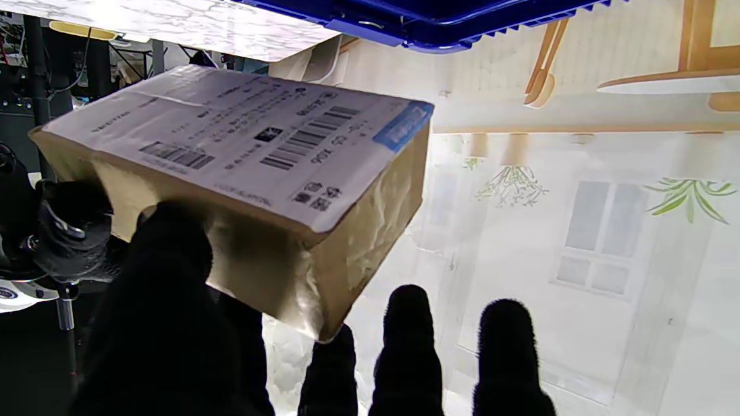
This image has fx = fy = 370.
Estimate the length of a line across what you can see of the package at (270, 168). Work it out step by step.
Actual size ≈ 13.0 cm
Endpoints: (119, 91), (399, 235)
Apparent size = √((399 − 119)² + (235 − 91)²) = 315 px
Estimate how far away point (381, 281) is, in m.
0.759
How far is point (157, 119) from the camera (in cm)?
13.4
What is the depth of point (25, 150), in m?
1.030
